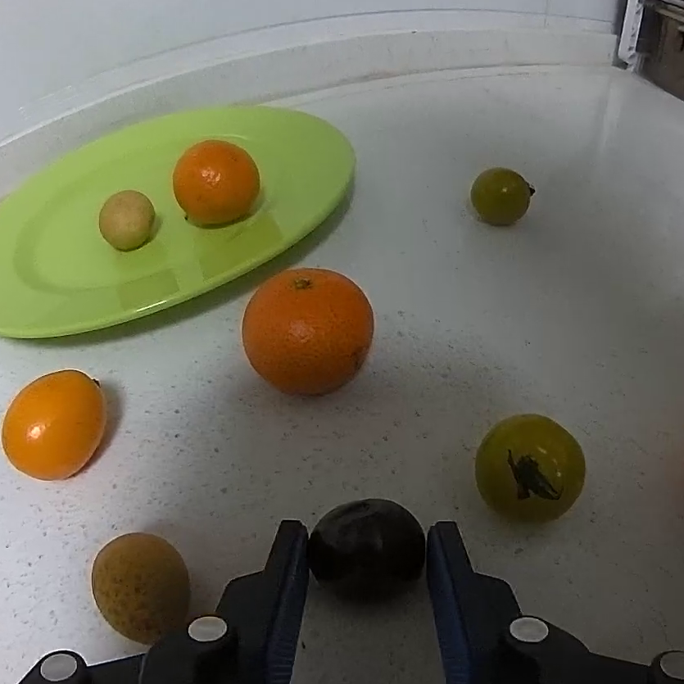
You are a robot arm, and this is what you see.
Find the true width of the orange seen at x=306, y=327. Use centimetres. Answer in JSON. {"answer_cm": 4.0}
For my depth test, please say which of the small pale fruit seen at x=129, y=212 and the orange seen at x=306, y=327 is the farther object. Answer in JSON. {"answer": "small pale fruit"}
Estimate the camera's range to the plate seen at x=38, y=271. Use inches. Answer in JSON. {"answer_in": 8.0}
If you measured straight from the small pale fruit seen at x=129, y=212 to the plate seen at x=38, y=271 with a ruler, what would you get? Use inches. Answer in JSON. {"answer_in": 2.3}
